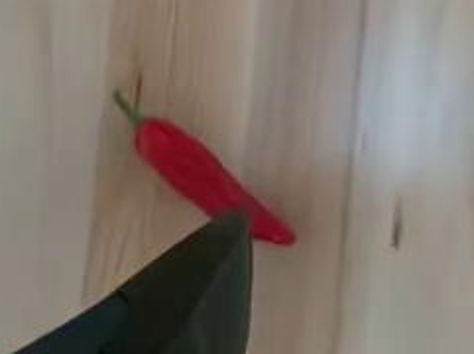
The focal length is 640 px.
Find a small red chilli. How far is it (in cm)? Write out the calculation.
Location: (203, 174)
Edges: (112, 94), (269, 242)
Size in pixels = √((269 - 112)² + (242 - 94)²) = 216 px
Physical size ≈ 6.6 cm
Distance from the camera = focal length × physical size / size in pixels = 640 × 6.6 / 216 = 19.6 cm
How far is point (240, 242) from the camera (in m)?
0.09
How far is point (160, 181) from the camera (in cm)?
19.4
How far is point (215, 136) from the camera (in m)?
0.20
